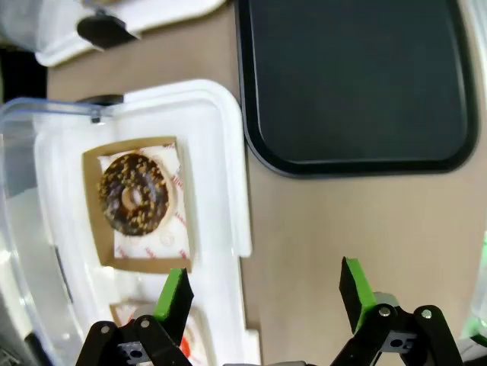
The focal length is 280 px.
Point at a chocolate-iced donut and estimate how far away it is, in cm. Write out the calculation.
Location: (132, 188)
Endpoints: (120, 156), (146, 233)
Size in pixels = √((146 - 120)² + (233 - 156)²) = 81 px
Physical size ≈ 8.8 cm
Distance from the camera = focal length · physical size / size in pixels = 280 · 8.8 / 81 = 30.4 cm
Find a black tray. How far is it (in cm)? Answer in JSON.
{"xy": [358, 87], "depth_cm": 25.6}
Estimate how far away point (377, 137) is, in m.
0.26
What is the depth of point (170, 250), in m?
0.32
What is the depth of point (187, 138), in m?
0.29
